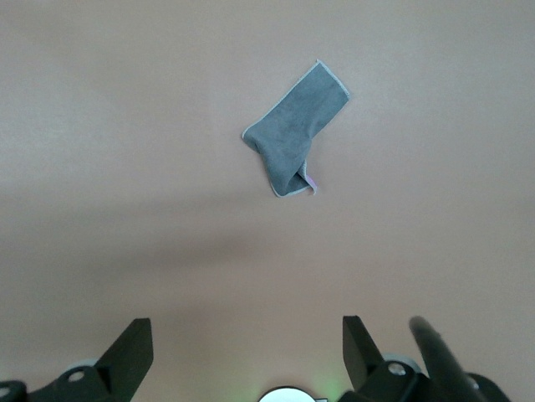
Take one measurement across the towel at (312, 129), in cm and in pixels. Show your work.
Actual size ~ 20.9 cm
Edge pixels: (267, 173), (349, 95)
Apparent size = sqrt((349 - 267)**2 + (173 - 95)**2) = 113 px
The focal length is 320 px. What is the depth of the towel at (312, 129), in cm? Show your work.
Distance = focal length * actual size / apparent size = 320 * 20.9 / 113 = 59.2 cm
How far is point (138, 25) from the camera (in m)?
0.58
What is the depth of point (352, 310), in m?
0.69
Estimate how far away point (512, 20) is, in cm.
57.0
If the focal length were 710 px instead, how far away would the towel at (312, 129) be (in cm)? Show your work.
Distance = focal length * actual size / apparent size = 710 * 20.9 / 113 = 131.3 cm
